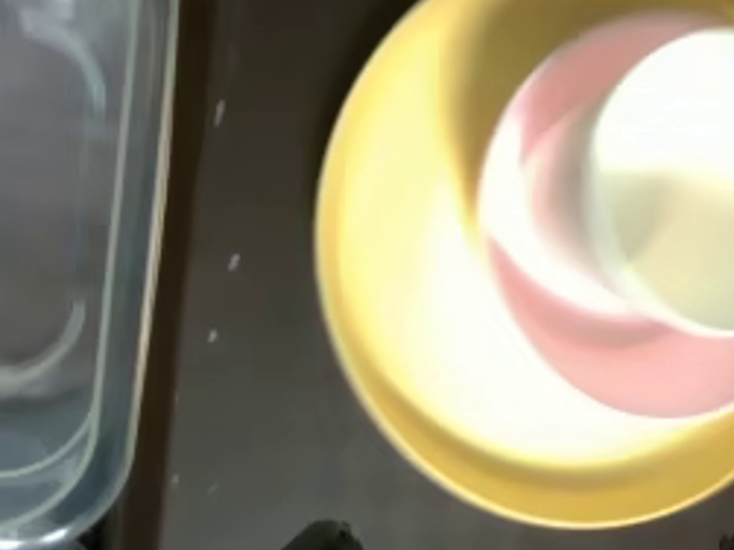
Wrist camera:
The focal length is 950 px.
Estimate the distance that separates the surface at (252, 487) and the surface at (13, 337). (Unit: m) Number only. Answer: 0.079
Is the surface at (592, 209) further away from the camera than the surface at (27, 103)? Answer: no
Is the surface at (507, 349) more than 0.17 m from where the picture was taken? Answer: yes
